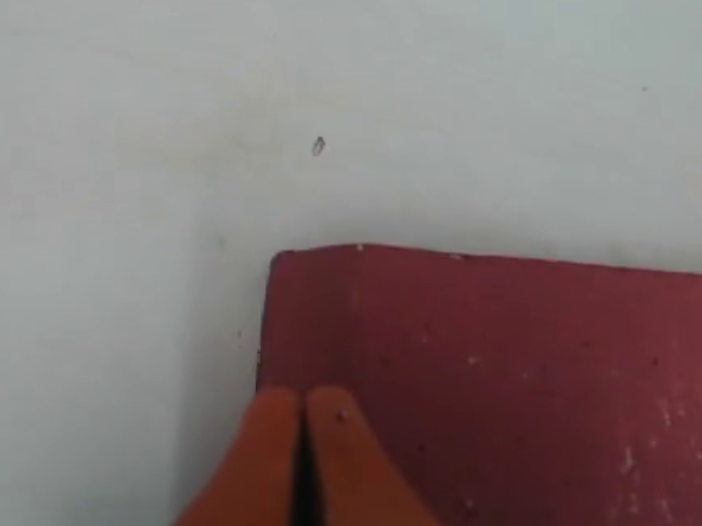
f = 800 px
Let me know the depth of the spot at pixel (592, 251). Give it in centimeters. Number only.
27.1
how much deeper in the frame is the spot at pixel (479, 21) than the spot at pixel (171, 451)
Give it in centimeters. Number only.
5.2
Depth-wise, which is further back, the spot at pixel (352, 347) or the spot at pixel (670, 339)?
spot at pixel (670, 339)
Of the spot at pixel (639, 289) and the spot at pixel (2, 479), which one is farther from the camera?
spot at pixel (639, 289)
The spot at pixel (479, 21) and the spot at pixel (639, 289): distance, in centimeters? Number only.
9.7
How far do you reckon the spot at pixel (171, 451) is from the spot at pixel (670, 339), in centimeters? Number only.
12.8
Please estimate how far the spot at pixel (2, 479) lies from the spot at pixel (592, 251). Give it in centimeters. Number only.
19.0
